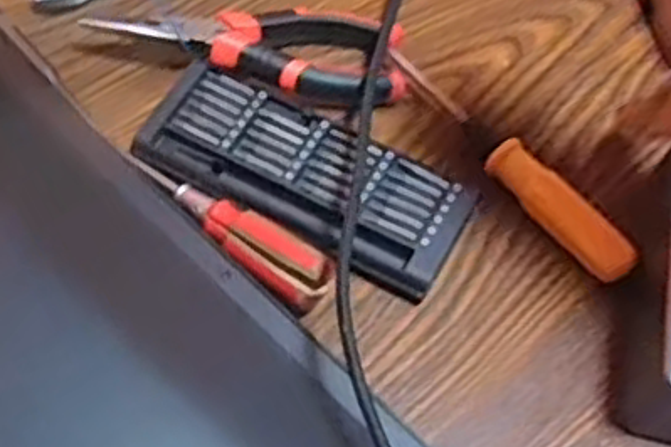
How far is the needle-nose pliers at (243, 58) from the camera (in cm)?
49.0
